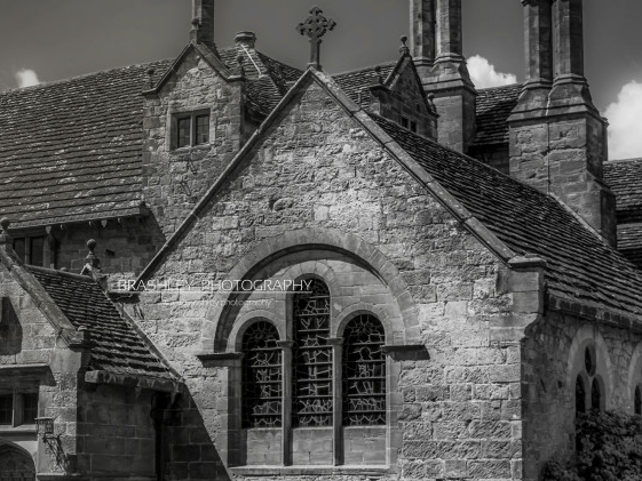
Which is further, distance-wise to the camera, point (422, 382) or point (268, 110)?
point (268, 110)

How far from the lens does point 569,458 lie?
2138 cm

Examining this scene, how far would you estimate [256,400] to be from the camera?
74.2 feet

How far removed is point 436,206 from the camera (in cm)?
2116

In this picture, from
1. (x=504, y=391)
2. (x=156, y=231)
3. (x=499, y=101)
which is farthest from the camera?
(x=499, y=101)

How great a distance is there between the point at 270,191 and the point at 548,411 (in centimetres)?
604

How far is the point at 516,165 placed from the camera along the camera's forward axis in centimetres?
3158

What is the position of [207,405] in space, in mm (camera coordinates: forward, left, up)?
(22664, 1968, -2870)

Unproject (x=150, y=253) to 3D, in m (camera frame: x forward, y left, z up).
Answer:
(27.84, 3.64, -0.26)

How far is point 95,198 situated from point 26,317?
7.61 metres

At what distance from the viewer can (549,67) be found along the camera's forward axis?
31978 mm

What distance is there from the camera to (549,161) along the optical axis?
3125 cm

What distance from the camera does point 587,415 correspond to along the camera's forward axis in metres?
22.1

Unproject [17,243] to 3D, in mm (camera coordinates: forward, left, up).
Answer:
(29342, 6877, -69)

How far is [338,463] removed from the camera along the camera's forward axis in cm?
2145

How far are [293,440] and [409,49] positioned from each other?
14.2 metres

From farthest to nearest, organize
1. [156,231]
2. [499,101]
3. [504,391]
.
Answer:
[499,101], [156,231], [504,391]

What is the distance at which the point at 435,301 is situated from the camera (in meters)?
20.8

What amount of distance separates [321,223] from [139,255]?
6.99 meters

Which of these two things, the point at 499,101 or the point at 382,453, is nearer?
the point at 382,453

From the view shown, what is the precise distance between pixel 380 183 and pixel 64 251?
31.8 ft

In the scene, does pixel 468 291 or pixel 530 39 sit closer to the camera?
pixel 468 291

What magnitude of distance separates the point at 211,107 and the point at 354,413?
9.08 metres
